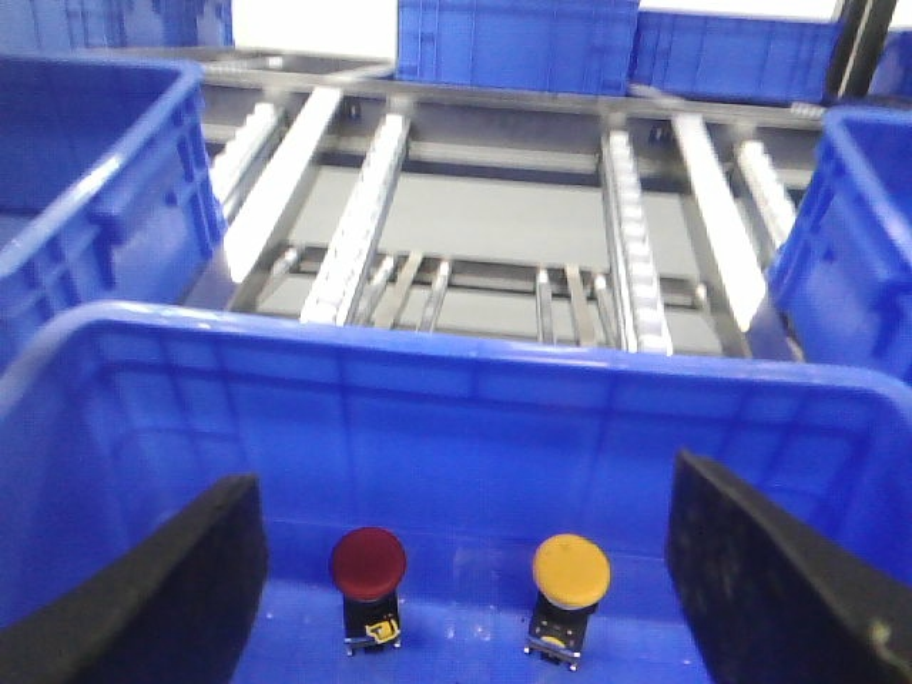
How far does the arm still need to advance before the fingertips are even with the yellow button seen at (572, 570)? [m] 0.19m
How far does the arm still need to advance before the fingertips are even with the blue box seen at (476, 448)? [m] 0.24m
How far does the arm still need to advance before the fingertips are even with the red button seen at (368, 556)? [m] 0.19m
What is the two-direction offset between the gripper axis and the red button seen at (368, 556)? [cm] left 5cm and down 16cm
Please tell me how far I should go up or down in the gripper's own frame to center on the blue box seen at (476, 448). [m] down 0.13m
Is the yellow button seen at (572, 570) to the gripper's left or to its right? right
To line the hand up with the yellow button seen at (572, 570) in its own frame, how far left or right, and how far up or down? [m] right 0.06m and down 0.17m
